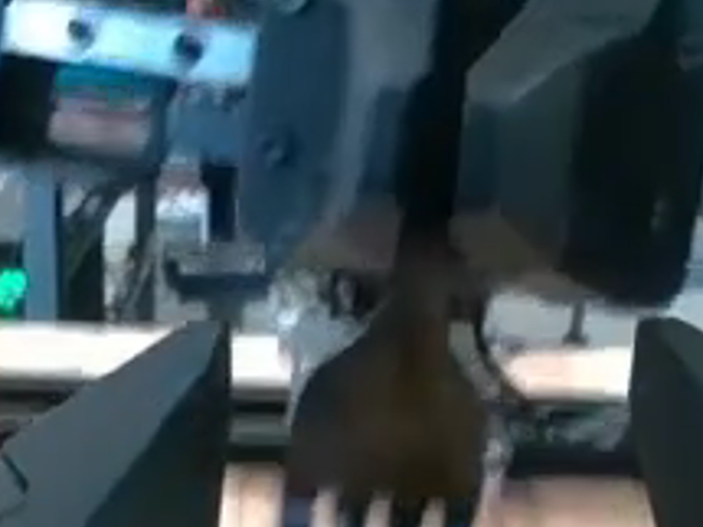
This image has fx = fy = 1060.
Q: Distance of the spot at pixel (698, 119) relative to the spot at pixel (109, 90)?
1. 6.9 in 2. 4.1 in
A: 2.
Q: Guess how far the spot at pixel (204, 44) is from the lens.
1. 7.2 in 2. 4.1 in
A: 1.
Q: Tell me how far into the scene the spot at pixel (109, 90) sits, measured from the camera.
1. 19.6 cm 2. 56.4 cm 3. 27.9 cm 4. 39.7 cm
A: 1.
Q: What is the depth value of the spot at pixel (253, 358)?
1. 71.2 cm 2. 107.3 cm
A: 1.
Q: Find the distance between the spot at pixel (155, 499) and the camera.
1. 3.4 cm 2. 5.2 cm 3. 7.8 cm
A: 3.
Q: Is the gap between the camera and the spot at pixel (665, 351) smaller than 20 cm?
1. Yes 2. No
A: 1.
